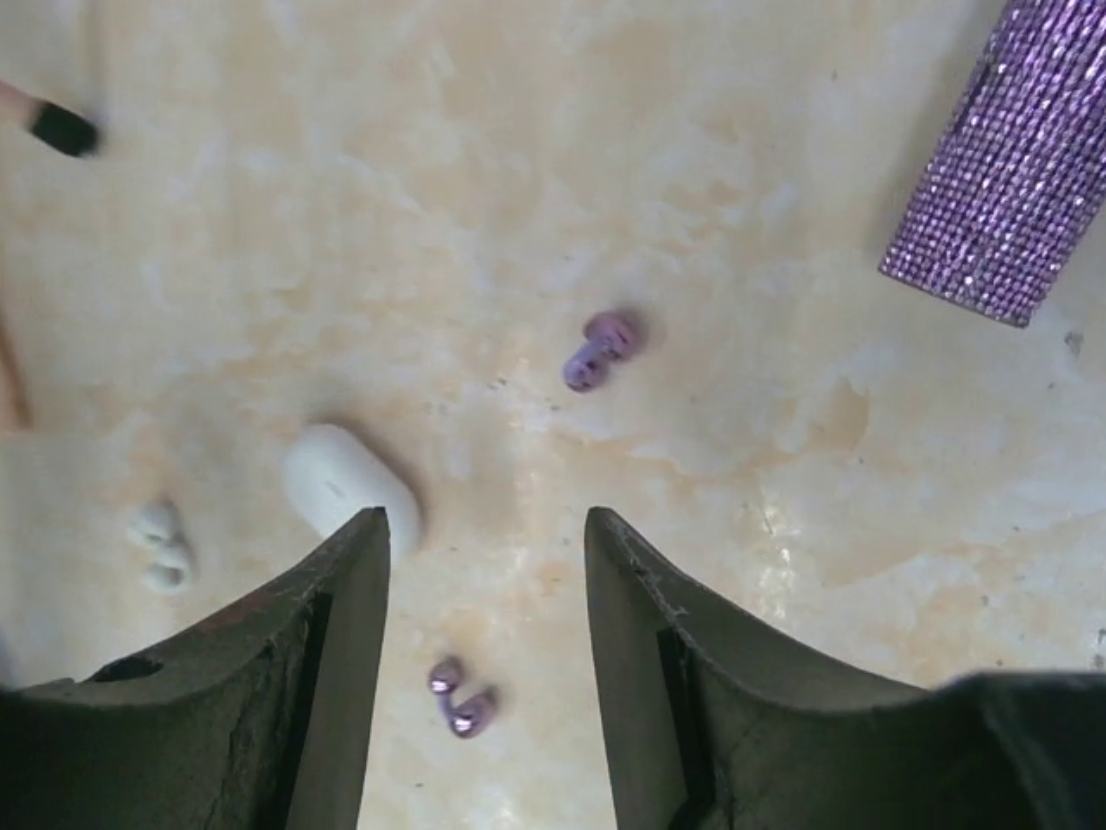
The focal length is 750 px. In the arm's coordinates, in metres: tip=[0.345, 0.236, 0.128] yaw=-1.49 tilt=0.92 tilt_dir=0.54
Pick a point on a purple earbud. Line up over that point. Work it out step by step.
Purple earbud: pixel (610, 346)
Spot straight below the gripper: (662, 460)
Offset right in the image: about -0.013 m
Offset up in the image: about 0.036 m
Image right, in the arm's axes = (cos(yaw), sin(yaw)) = (cos(-1.49), sin(-1.49)) = (0.081, -0.997)
Image up, in the arm's axes = (-sin(yaw), cos(yaw)) = (0.997, 0.081)
Move = offset right * image right + offset up * image up = -0.013 * (0.081, -0.997) + 0.036 * (0.997, 0.081) = (0.035, 0.016) m
Target = tip + move = (0.345, 0.236) + (0.035, 0.016) = (0.380, 0.252) m
Distance to move = sqrt(0.035^2 + 0.016^2) = 0.038 m
Lined up before the move (within 0.02 m)? 0.038 >= 0.02, so no
